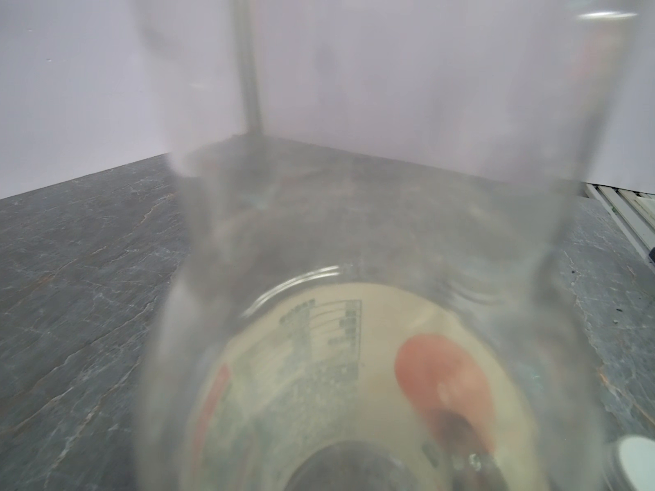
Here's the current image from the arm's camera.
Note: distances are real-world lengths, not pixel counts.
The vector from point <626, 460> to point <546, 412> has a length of 0.03 meters.
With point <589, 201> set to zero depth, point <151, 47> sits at 0.10 meters.
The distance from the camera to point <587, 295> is 0.23 meters.
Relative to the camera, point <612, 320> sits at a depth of 0.20 meters.
